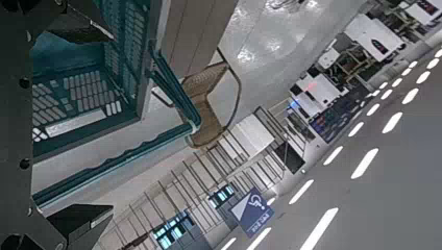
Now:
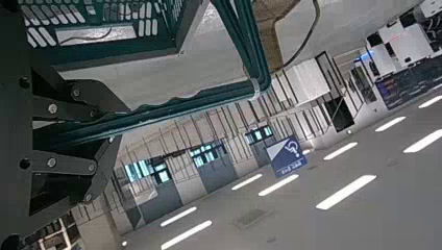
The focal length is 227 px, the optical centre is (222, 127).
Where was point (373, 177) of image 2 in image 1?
[336, 210]
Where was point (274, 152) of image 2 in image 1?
[240, 211]
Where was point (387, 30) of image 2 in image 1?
[302, 82]
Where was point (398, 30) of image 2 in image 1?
[310, 80]
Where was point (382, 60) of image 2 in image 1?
[307, 105]
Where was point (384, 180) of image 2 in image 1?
[346, 209]
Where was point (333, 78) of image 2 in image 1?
[273, 127]
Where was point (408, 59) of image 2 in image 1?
[325, 101]
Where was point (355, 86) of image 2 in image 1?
[295, 130]
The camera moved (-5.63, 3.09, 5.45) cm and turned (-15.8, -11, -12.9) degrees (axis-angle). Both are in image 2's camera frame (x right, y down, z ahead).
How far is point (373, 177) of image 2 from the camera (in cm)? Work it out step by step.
In image 1: (336, 210)
Lens distortion: small
With the camera's turn undone = (336, 210) rotated by (15.8, 11, 12.9) degrees = (369, 178)
Shift in x = 369 - 373 = -4 px, too small to triangulate
Depth by eye ≈ 374.7 cm
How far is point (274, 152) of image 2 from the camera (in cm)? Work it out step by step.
In image 1: (240, 211)
Lens distortion: small
With the camera's turn undone = (240, 211) rotated by (15.8, 11, 12.9) degrees = (270, 153)
Shift in x = 270 - 274 = -4 px, too small to triangulate
Depth by eye ≈ 374.5 cm
